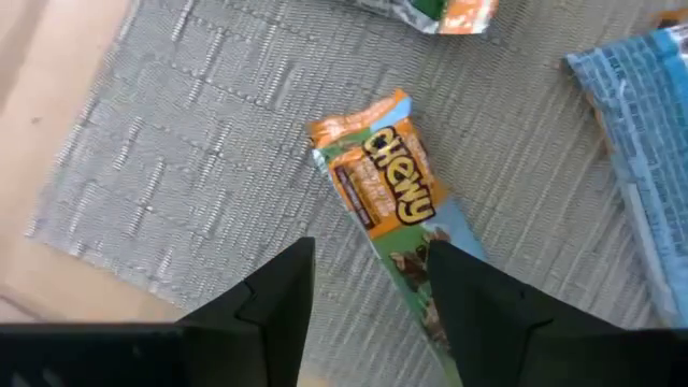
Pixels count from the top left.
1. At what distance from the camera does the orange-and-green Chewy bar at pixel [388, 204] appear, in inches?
~4.7 in
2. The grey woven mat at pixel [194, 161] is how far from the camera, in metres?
~0.133 m
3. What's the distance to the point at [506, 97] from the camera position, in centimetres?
~12.5 cm
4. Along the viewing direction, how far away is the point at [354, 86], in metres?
~0.129 m
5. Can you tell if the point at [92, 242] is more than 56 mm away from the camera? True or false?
true
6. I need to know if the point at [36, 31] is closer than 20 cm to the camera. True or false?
true
